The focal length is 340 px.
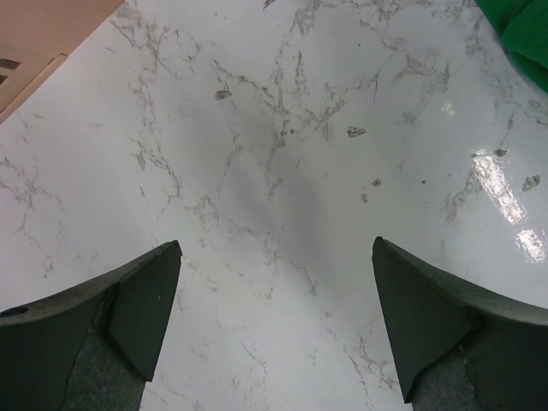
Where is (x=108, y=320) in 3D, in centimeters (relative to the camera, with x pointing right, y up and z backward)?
(-4.5, -3.0, -8.7)

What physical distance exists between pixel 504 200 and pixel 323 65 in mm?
133

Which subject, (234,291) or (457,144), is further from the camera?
(234,291)

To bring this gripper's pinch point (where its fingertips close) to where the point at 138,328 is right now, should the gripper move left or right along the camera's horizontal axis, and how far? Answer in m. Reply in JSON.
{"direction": "left", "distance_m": 0.043}

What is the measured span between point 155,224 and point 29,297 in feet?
0.44

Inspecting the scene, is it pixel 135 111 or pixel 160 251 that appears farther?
pixel 135 111

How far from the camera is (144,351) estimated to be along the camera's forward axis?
0.359 ft

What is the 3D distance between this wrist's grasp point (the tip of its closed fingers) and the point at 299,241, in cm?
7.4

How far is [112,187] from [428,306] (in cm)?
21.8

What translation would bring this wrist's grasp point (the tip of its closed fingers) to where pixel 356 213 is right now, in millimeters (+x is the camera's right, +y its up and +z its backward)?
(50, 14, -62)

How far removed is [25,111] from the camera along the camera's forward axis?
0.772 feet

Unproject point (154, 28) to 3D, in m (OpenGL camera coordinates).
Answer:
(-0.078, 0.112, -0.209)

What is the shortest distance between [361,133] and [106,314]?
0.541 feet

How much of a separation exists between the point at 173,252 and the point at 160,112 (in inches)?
4.64

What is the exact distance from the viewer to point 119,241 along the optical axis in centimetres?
24.4

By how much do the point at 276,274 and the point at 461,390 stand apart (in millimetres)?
157

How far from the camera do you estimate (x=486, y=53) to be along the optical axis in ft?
0.60

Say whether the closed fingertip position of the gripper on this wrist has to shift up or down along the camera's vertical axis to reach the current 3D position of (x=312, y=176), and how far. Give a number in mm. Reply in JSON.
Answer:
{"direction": "up", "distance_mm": 37}

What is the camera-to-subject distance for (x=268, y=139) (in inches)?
8.31

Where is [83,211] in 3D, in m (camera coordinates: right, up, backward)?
(-0.143, -0.004, -0.244)

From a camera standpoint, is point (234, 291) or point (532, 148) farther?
point (234, 291)

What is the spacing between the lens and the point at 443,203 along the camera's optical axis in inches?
7.92

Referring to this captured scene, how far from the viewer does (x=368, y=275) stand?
0.22 metres

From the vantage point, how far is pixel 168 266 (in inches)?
5.21

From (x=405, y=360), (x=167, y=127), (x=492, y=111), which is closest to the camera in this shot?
(x=405, y=360)

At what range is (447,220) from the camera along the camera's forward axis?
0.665 feet

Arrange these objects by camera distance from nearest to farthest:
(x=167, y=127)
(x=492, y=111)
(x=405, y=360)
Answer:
(x=405, y=360), (x=492, y=111), (x=167, y=127)
